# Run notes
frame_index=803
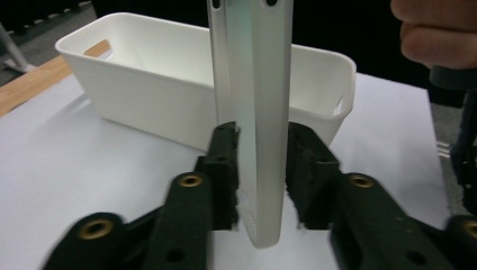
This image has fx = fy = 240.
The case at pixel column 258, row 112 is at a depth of 69 mm.
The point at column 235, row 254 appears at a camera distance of 197 mm.
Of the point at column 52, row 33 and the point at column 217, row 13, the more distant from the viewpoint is the point at column 52, row 33.
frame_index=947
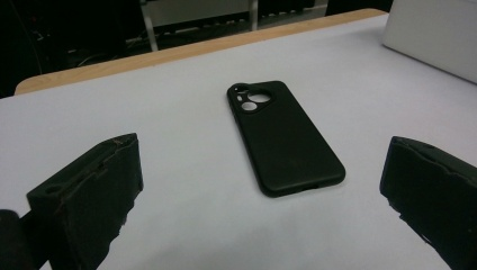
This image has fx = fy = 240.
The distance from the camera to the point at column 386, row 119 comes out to 274 mm.
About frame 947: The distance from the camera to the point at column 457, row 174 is 64 mm.
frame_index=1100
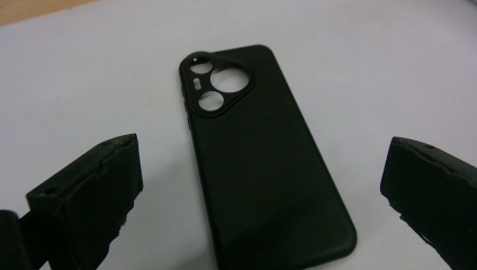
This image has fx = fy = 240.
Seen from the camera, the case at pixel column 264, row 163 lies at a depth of 149 mm.
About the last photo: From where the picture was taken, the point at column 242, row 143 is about 156 mm away.
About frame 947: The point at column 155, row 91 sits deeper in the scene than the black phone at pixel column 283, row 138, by 78 mm.
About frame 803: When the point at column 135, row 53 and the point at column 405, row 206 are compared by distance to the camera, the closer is the point at column 405, row 206.
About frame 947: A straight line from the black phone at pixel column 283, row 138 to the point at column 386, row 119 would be 129 mm long.
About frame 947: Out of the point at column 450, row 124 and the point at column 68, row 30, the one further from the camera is the point at column 68, row 30.
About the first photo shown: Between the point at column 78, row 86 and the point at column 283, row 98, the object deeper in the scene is the point at column 78, row 86.
